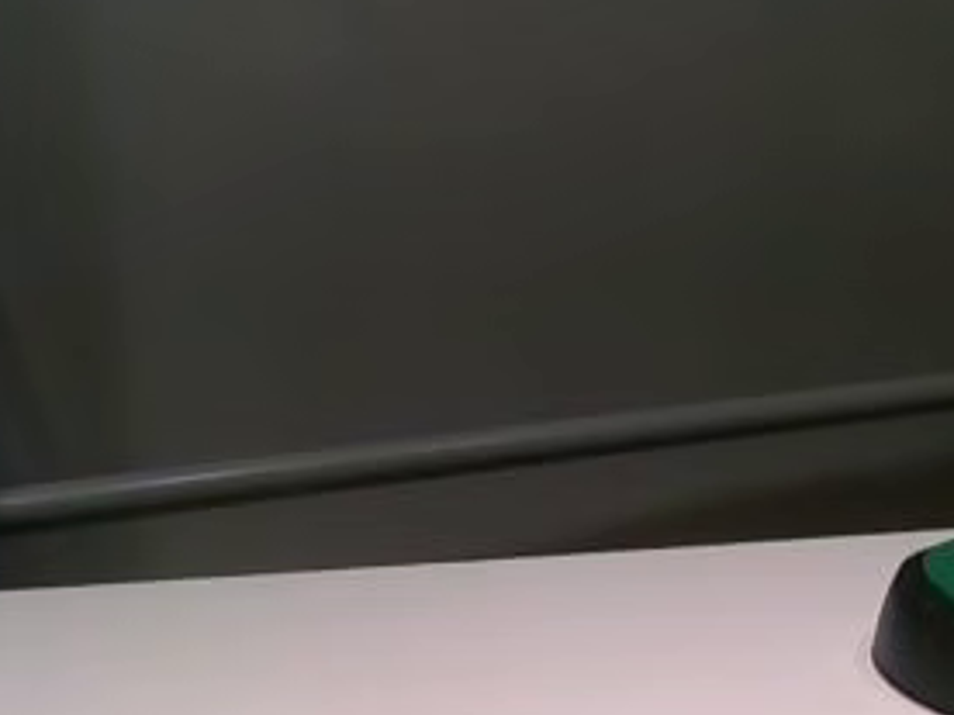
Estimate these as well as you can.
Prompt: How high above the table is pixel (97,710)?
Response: It's 0.0 cm up.

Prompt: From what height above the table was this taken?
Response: It's 20.3 cm up.

